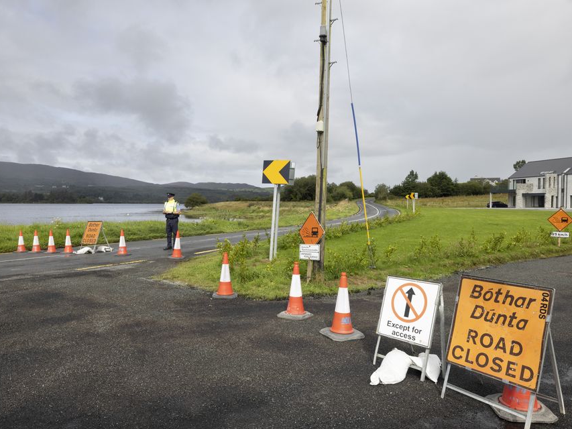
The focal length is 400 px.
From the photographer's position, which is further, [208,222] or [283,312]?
[208,222]

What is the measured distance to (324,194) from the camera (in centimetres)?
882

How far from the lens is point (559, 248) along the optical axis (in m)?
15.9

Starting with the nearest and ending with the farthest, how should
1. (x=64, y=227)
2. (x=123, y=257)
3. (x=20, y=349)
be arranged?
1. (x=20, y=349)
2. (x=123, y=257)
3. (x=64, y=227)

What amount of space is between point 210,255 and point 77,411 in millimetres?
10411

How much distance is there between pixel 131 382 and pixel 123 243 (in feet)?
37.0

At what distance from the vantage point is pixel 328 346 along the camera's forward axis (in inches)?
209

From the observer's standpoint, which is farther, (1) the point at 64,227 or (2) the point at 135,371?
(1) the point at 64,227

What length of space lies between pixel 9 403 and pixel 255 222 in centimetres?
2862

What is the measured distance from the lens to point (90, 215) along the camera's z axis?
63.6 metres

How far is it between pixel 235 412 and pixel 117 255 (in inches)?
466

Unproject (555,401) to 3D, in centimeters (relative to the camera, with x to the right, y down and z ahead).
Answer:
(236, 164, 356)

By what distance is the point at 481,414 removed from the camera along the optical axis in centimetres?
374

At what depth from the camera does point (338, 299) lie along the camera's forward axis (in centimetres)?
581

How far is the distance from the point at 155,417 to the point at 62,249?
15.4m

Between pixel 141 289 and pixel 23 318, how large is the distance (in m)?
2.45

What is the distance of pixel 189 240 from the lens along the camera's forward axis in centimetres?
1978

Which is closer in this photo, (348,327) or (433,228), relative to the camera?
(348,327)

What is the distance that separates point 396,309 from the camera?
5037 mm

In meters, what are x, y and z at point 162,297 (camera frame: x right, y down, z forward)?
(-2.41, 1.62, 7.83)

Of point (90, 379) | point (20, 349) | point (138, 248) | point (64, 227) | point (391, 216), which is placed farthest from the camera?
point (391, 216)

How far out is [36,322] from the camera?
606 cm

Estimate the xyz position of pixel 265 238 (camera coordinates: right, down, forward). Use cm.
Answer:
(-99, 121, 1979)
